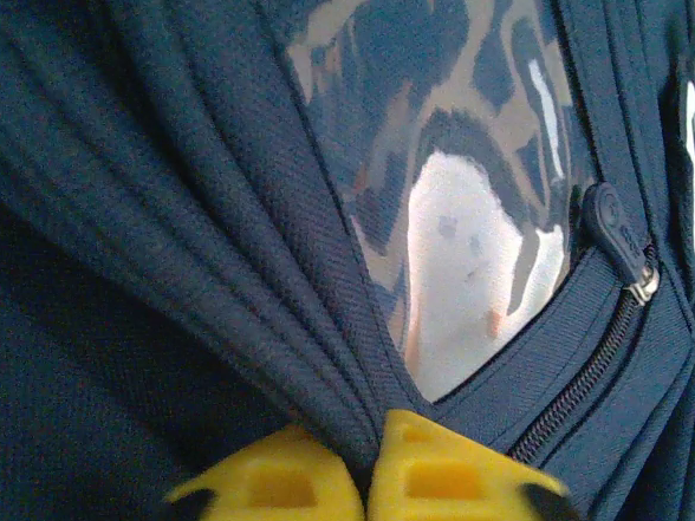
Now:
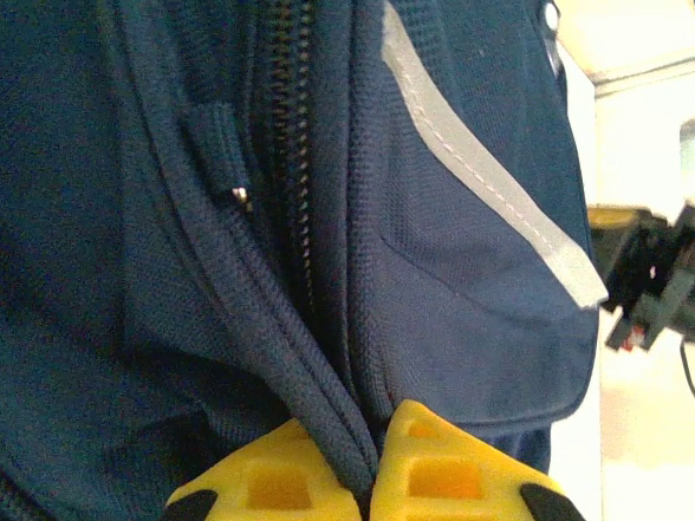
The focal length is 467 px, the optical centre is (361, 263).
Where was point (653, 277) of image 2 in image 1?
out of view
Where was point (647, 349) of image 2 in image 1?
out of view
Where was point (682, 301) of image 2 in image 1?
out of view
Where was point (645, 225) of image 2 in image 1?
out of view
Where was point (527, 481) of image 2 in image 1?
on the gripper
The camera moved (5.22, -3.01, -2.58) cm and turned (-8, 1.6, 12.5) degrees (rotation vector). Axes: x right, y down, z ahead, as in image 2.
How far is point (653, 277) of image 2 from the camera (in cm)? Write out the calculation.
Match in image 1: out of view, so can't triangulate
Depth ≈ 27.0 cm
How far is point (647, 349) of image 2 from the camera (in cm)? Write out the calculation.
Match in image 1: out of view, so can't triangulate
Depth ≈ 26.3 cm
